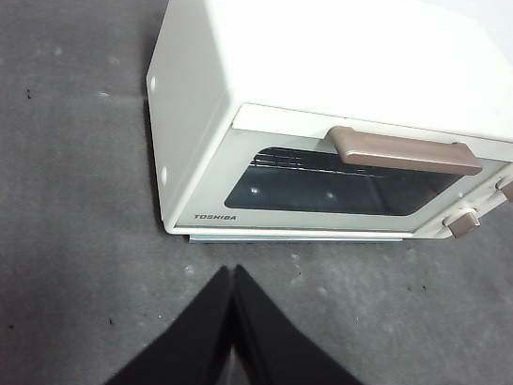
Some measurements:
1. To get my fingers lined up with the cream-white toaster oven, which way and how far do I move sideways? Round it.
right: 6 cm
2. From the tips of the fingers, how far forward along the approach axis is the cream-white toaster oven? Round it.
around 18 cm
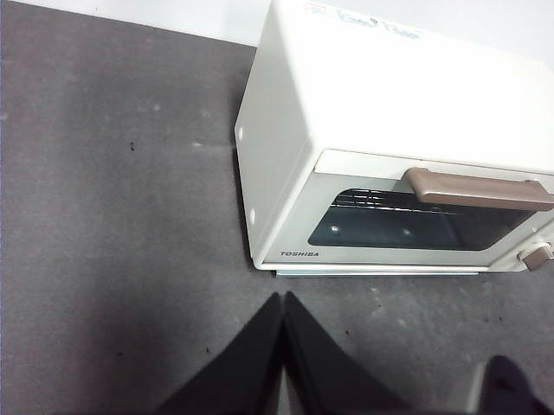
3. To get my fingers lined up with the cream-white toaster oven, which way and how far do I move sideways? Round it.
right: 8 cm
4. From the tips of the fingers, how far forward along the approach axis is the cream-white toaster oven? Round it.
around 18 cm
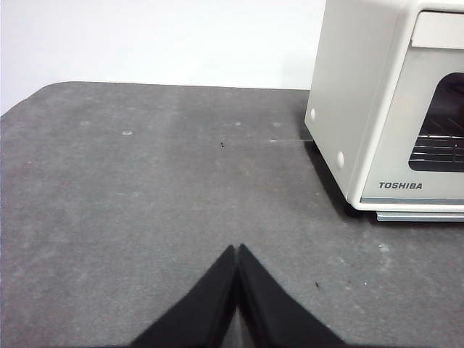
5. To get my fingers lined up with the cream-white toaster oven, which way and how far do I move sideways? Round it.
right: 12 cm
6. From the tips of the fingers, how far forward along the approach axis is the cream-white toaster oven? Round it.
around 16 cm
